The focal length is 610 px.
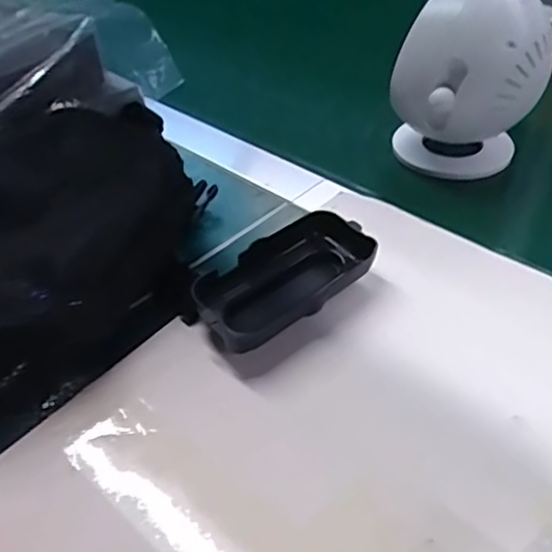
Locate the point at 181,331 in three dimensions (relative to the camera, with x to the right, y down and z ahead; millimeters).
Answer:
(-54, 32, 350)

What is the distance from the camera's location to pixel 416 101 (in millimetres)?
410

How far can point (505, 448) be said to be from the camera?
0.287 m

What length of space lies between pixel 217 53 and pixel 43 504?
2.331 ft

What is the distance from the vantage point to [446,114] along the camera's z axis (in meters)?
0.403

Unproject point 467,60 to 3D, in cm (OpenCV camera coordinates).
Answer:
(12.2, -13.8, 38.7)

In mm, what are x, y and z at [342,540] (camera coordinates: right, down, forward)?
(28, 113, 259)

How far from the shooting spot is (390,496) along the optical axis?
0.896ft

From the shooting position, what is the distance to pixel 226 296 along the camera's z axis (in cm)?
34.9

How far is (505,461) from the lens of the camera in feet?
0.926

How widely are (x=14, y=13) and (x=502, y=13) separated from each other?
13.39 inches

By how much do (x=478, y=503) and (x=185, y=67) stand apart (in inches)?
29.60

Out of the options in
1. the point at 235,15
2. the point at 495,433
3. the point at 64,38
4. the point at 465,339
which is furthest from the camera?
the point at 235,15

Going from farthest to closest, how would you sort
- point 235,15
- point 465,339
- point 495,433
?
point 235,15 > point 465,339 > point 495,433

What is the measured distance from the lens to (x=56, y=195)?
0.347 metres

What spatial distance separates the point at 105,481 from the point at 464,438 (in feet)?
0.563

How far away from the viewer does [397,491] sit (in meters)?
0.275

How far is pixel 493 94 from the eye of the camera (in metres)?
0.394

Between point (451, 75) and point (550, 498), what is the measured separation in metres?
0.262

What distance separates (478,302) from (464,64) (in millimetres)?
155

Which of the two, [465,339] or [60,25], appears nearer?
[465,339]

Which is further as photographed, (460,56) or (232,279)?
(460,56)

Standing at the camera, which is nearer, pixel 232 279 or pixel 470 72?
pixel 232 279
